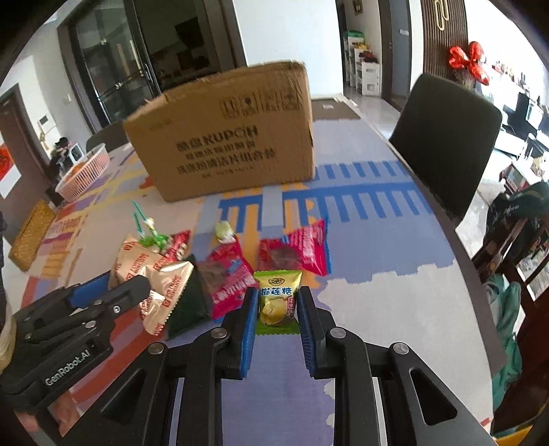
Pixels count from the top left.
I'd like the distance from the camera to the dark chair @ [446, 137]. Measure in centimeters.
43cm

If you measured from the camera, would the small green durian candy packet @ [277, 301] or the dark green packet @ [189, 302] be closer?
the small green durian candy packet

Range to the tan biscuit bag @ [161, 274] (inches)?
6in

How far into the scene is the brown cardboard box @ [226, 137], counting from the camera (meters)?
0.22m

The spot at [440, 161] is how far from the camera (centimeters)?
47cm

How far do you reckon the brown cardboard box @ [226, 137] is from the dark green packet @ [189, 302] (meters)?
0.18m

